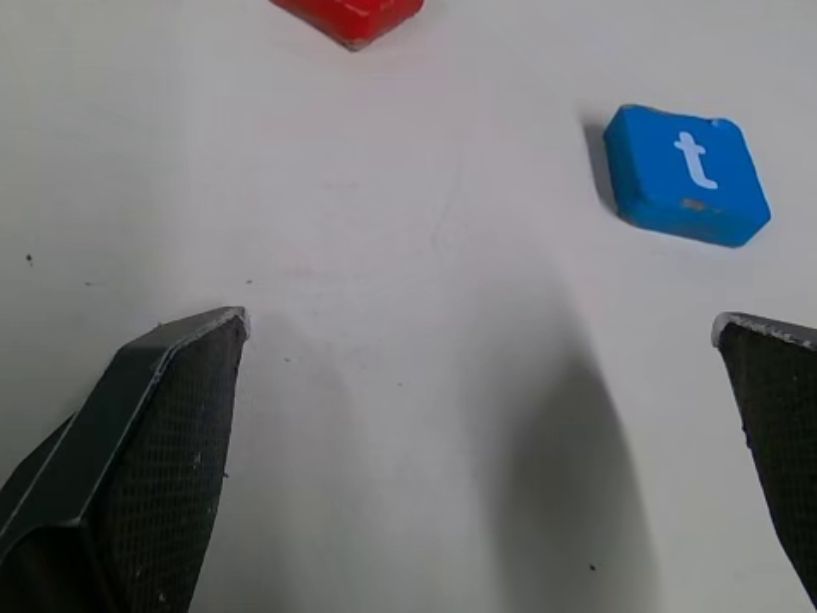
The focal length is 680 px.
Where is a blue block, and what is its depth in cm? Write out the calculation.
Position in the image: (682, 172)
Edge pixels: (608, 162), (760, 188)
Apparent size = sqrt((760 - 608)**2 + (188 - 162)**2) = 154 px
True size ~ 3.4 cm
Depth = focal length * true size / apparent size = 680 * 3.4 / 154 = 15.0 cm
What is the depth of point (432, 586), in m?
0.102
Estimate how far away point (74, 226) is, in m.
0.126
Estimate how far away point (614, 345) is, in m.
0.132
